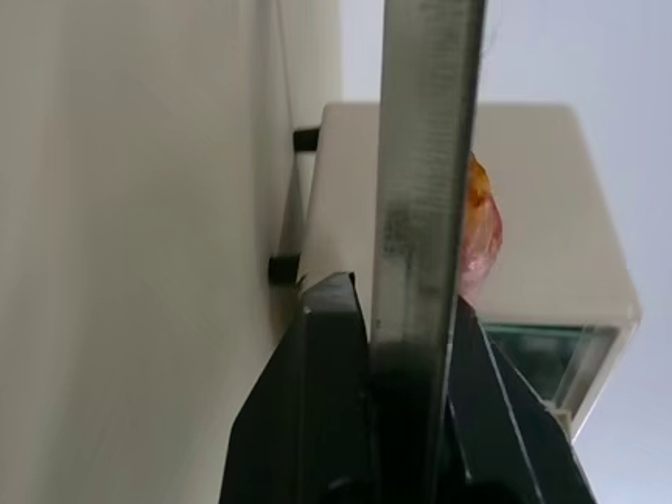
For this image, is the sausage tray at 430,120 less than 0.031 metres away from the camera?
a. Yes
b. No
b
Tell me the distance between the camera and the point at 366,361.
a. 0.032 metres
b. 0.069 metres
b
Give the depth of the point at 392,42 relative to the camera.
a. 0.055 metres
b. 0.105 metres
a
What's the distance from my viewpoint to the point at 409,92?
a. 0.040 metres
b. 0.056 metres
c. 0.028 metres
b
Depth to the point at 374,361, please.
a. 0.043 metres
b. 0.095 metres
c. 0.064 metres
c
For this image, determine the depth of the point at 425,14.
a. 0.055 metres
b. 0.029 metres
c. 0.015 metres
a
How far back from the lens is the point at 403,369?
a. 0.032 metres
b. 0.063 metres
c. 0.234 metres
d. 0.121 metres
b
